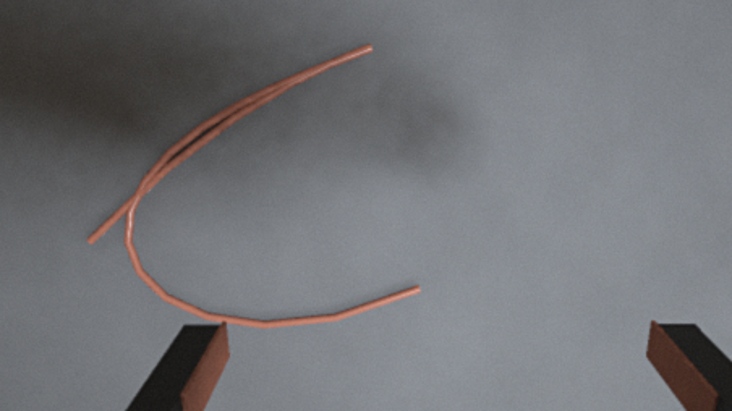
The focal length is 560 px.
1. displacement to pixel <169, 136>, fingertip origin, gripper axes
[centimetres] Leave out the unit. Use signs: + is right and up and forward.
(-11.0, +2.5, +12.0)
2. Along the direction of approach, how far does pixel <423, 406> lie ahead of the tips? [centimetres] Leave out the unit.
10.3
3. Robot, how far up or down in your own frame do you need to shift to line up with pixel <423, 406>? [centimetres] Leave out the unit. Positive means up.
-10.1
